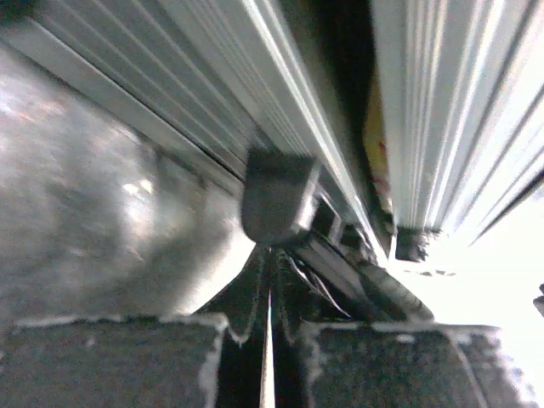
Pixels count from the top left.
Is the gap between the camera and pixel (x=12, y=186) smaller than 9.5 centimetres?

yes

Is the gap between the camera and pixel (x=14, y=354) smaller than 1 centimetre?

no

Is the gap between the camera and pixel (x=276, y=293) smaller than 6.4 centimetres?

no

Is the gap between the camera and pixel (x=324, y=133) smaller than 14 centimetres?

yes

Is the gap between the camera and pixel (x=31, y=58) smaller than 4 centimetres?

no

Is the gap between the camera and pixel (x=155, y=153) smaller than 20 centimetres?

yes

